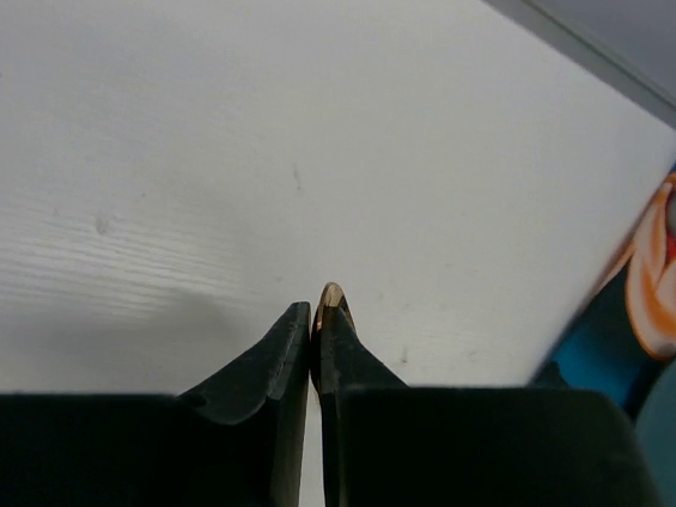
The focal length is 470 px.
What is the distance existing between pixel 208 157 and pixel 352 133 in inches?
3.66

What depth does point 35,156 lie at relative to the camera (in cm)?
21.0

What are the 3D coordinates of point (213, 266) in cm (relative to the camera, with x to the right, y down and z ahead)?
(-6.5, 0.7, 24.4)

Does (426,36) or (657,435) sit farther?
(657,435)

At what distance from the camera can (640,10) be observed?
0.398m

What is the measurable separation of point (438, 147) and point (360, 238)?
0.307ft

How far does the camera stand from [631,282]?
16.36 inches

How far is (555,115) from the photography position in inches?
15.52

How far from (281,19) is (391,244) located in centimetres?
15.0

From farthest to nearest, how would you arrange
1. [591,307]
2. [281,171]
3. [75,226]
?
[591,307] > [281,171] > [75,226]

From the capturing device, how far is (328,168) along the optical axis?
0.283 m

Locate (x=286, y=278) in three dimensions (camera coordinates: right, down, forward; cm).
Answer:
(-2.9, 1.4, 26.3)

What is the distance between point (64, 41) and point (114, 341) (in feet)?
0.473

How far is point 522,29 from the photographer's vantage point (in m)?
0.382

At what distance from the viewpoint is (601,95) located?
0.429 meters

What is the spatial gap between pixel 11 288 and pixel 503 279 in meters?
0.302

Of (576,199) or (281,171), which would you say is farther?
(576,199)

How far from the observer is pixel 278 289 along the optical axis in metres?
0.260

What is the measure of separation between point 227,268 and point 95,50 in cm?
12.4

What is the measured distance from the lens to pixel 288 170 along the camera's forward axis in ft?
0.886

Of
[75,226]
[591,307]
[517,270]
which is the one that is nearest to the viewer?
[75,226]

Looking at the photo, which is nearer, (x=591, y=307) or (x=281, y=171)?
(x=281, y=171)

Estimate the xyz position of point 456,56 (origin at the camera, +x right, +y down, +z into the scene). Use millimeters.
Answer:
(87, -144, 344)
